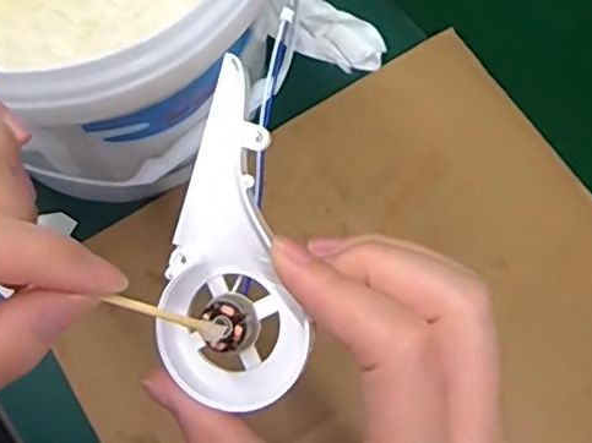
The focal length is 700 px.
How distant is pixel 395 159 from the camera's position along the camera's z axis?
0.482 m

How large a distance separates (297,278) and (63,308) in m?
0.060

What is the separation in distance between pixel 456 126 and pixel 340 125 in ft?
0.267

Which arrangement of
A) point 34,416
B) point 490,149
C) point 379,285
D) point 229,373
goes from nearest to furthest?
point 379,285 → point 229,373 → point 34,416 → point 490,149

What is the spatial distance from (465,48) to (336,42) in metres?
0.094

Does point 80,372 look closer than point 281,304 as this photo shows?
No

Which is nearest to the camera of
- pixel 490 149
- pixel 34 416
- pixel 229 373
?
pixel 229 373

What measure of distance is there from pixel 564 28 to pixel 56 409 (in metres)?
0.534

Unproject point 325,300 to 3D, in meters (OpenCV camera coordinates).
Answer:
(0.007, 0.019, 0.171)

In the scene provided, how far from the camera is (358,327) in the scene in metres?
0.167

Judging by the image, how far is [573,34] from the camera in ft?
2.111

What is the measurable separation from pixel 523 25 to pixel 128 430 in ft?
1.612

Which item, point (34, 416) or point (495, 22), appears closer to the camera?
point (34, 416)

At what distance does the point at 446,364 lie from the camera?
17.5 cm

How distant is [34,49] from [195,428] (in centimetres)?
21.2

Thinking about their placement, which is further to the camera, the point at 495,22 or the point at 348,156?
the point at 495,22

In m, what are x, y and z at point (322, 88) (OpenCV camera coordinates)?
(0.020, -0.097, 0.509)

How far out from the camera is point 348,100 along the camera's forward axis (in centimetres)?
50.0

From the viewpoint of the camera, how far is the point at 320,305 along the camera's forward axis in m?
0.172

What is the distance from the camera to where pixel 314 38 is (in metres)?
0.517

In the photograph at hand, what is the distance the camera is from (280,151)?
19.02 inches

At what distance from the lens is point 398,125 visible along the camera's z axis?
49.0 cm

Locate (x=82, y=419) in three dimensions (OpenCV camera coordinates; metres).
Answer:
(-0.135, 0.125, 0.436)
